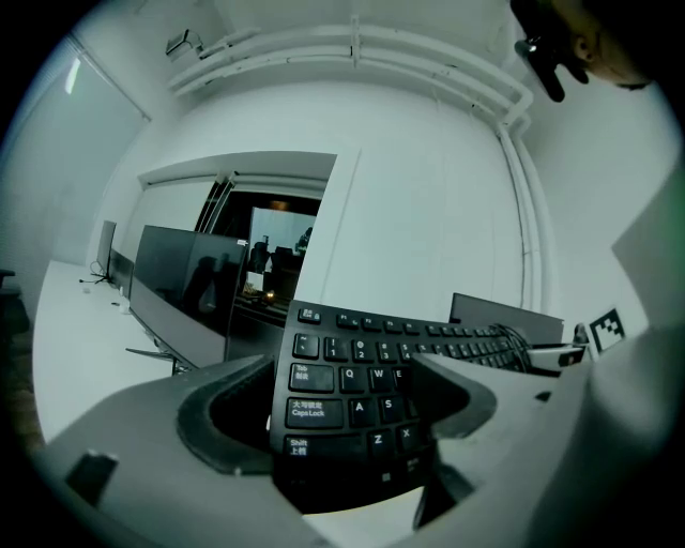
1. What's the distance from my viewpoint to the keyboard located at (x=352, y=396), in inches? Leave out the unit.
3.3
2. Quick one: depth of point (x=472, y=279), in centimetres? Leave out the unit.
59.6
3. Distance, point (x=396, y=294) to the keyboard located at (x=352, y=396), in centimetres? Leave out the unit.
53.9
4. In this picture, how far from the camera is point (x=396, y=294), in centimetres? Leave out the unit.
58.6
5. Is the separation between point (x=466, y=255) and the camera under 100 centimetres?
yes
